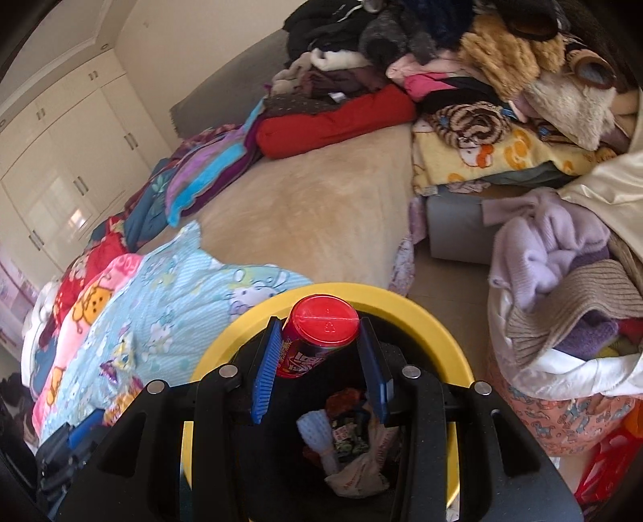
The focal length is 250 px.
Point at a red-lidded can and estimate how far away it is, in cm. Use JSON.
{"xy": [322, 323], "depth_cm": 11.1}
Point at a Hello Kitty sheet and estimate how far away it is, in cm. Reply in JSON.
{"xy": [155, 329], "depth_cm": 36.9}
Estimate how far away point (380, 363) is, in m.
0.083
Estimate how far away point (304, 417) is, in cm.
30.8
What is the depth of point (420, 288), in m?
0.683
